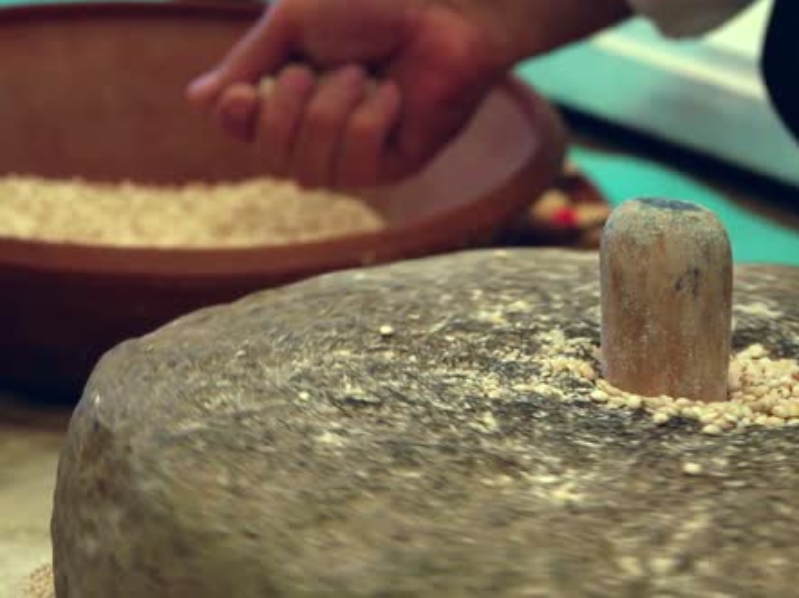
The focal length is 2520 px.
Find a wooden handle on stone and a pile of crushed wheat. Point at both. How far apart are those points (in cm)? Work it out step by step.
Wooden handle on stone: at (666, 300), depth ≈ 103.8 cm
Pile of crushed wheat: at (745, 396), depth ≈ 104.3 cm
Difference in the image plane ≈ 5.2 cm
Depth difference = 104.3 - 103.8 = 0.5 cm
Total distance = √(difference in the image plane² + depth difference²) = √(5.2² + 0.5²) = 5.2 cm
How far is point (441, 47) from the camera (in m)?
1.49
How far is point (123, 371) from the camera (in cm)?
104.1
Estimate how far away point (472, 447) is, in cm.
97.6
